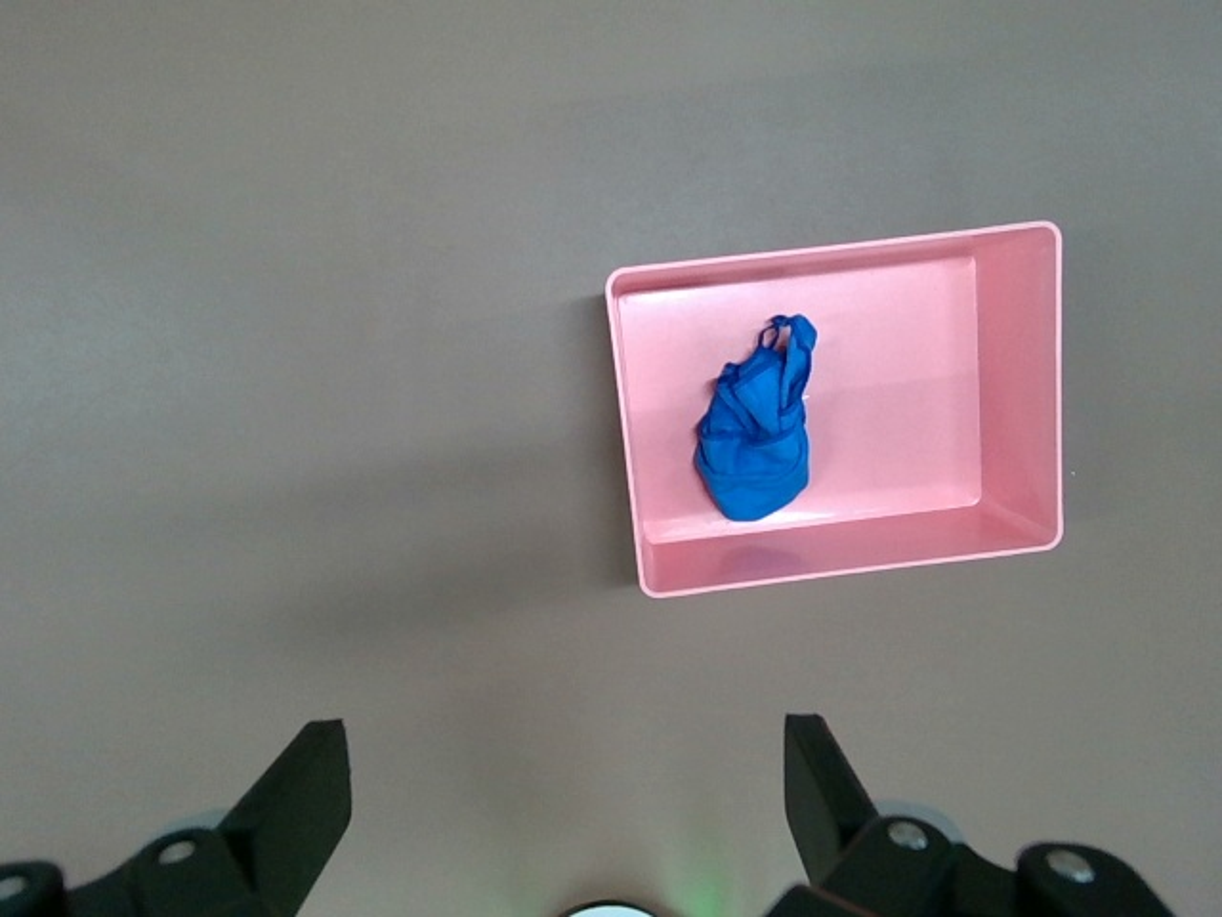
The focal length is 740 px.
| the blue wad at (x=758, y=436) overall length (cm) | 16 |
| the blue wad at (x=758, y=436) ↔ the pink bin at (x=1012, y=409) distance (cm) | 20 |
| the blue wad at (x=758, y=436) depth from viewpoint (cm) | 59 |
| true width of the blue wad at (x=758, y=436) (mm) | 79 |
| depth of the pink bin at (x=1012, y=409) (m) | 0.58 |
